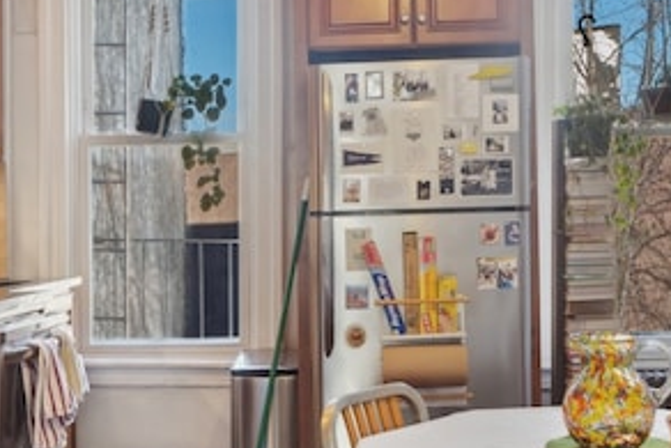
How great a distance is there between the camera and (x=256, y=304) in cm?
457

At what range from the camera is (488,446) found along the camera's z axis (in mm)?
2346

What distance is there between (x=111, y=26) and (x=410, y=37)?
1433 mm

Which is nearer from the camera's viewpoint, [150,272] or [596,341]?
[596,341]

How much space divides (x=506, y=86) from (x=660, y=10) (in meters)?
1.16

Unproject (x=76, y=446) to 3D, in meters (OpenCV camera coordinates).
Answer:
(-1.03, 0.88, 4.61)

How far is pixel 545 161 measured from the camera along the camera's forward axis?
4.40m

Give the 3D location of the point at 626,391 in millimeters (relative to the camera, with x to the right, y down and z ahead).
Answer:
(579, 332, 2233)

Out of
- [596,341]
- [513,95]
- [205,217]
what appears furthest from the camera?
[205,217]

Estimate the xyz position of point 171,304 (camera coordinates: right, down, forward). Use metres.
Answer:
(-0.68, 0.33, 4.69)

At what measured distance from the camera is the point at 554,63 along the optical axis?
446cm

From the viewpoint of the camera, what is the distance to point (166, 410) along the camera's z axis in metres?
4.61

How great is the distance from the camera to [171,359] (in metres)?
4.62

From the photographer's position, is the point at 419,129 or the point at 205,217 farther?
the point at 205,217

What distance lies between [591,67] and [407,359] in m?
1.53

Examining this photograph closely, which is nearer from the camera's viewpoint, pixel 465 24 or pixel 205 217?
pixel 465 24

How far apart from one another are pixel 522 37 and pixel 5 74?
2.11 m

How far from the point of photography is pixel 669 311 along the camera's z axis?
4.55 m

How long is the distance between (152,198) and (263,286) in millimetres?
598

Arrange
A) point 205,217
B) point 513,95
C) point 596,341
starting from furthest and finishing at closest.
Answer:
1. point 205,217
2. point 513,95
3. point 596,341

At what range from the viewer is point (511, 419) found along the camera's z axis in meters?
2.63

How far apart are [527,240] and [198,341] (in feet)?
5.16

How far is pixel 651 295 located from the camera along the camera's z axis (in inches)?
179
